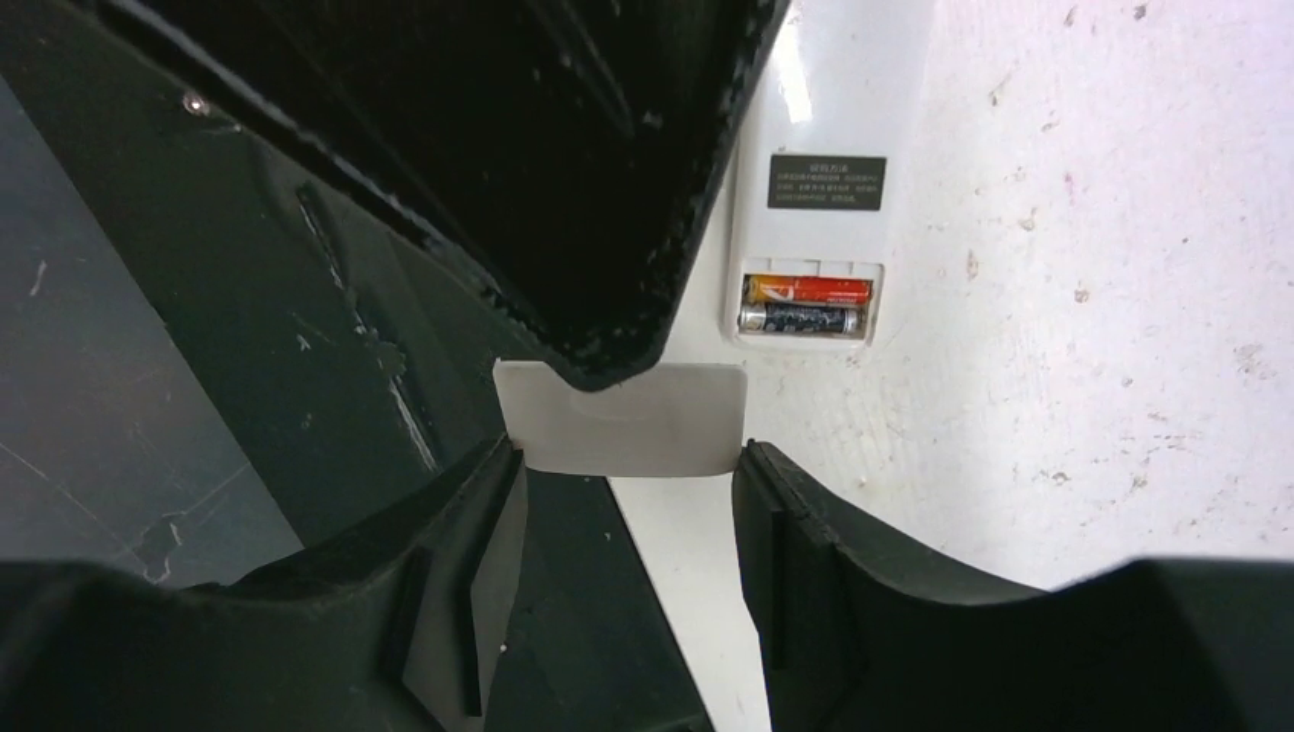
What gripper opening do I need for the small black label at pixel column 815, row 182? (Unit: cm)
1.6 cm
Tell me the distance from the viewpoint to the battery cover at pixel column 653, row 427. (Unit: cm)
13.6 cm
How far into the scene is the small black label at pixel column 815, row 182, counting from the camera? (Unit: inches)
8.4 in
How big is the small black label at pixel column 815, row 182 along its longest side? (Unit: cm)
3.7 cm
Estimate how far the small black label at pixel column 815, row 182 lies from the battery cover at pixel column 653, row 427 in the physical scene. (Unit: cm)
11.8 cm
